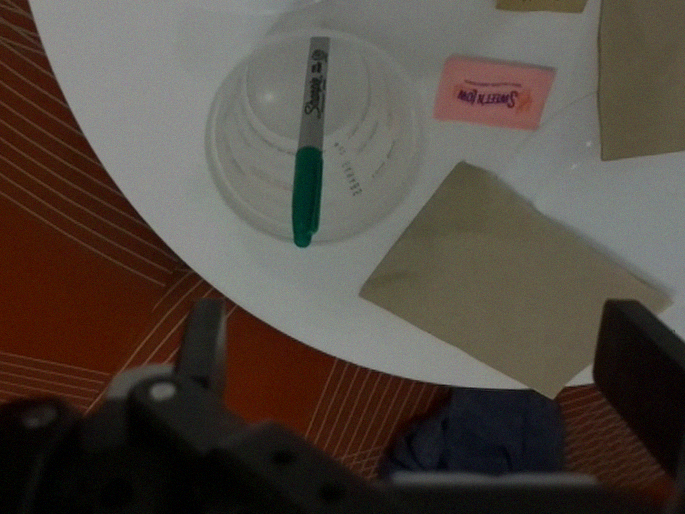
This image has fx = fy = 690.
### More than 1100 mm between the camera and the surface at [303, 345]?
no

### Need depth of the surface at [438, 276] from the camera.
443 mm

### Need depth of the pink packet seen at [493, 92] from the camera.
396 mm

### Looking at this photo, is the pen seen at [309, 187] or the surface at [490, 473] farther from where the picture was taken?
the surface at [490, 473]

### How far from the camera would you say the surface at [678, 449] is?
135 mm

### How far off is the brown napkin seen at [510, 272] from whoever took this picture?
445 mm

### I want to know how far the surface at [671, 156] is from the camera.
423 mm

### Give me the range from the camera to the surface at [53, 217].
676 mm

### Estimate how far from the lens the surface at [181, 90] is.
378 mm

